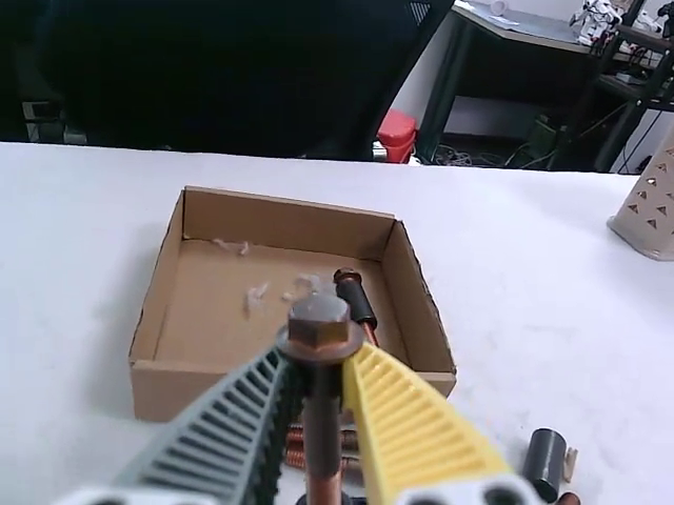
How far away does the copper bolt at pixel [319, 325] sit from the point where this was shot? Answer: 0.111 m
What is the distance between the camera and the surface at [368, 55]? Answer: 0.579 m
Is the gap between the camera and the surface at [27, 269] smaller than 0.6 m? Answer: Yes
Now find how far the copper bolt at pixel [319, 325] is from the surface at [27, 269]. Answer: 0.264 m
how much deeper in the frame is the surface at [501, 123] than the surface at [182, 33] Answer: 1.453 m
